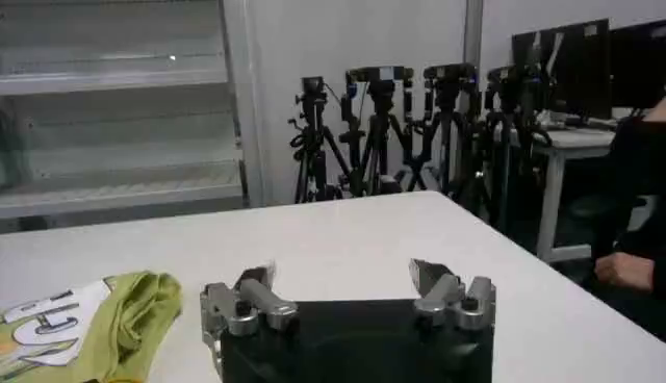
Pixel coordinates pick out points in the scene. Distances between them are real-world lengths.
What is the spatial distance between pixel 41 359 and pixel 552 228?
1.547 meters

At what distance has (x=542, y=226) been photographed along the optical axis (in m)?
1.384

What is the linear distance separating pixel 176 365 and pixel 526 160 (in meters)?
1.325

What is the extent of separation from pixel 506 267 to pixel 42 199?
137.4 centimetres

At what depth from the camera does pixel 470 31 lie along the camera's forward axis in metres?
1.689

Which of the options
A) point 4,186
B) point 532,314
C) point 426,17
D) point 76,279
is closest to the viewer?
point 532,314

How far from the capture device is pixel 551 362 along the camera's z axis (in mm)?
304

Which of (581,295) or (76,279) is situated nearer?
(581,295)

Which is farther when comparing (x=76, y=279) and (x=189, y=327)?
(x=76, y=279)

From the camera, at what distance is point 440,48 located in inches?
67.18

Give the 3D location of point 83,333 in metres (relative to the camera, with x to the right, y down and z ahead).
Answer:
(-0.270, 0.144, 0.363)

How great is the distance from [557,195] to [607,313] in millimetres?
1147

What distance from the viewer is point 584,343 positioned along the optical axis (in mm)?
321

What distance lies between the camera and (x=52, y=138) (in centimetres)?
136.2

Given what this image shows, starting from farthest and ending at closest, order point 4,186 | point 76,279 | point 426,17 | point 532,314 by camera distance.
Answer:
point 426,17 > point 4,186 > point 76,279 > point 532,314

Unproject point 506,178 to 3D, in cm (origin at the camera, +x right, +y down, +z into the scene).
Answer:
(65.1, -7.6, 132.2)

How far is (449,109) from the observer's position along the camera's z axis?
1.337 meters

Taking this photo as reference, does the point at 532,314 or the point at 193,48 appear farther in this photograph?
the point at 193,48

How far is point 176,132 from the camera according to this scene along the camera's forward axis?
1.422 meters

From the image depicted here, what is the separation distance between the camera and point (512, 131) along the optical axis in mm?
1355

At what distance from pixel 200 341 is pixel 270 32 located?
150.1 centimetres

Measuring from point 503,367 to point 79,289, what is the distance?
494 mm

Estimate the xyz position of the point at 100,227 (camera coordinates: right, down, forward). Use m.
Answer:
(-0.472, 0.058, 0.680)
